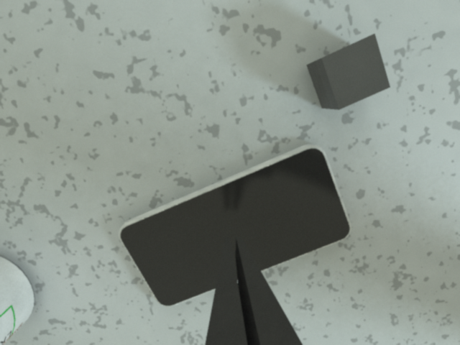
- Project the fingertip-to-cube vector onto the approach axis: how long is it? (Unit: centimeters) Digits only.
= 0.8
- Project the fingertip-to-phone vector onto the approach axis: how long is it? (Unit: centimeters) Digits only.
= 3.5
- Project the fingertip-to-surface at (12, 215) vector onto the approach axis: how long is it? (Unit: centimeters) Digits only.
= 5.0
